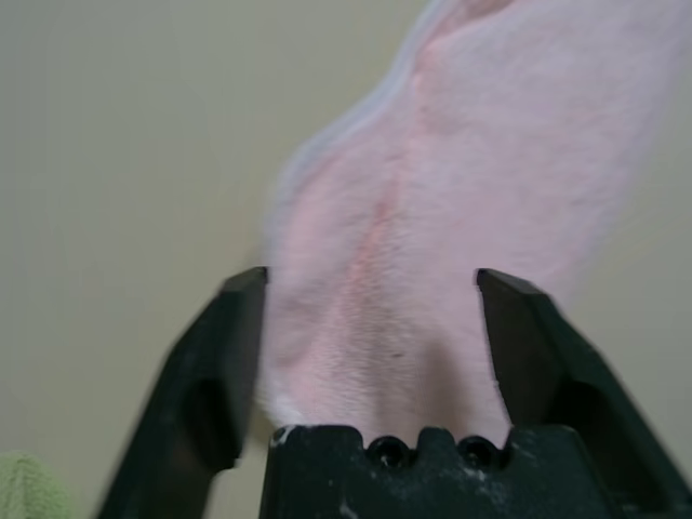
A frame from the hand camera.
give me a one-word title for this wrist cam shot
Towel
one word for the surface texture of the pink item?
fuzzy
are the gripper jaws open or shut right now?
open, spread apart
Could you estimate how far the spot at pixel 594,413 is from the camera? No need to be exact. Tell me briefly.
I'd estimate 0.08 m.
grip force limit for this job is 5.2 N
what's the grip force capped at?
5.2 N
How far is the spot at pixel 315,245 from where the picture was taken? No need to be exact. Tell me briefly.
Depth: 0.19 m.
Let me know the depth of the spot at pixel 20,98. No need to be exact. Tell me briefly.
Approximately 0.32 m.
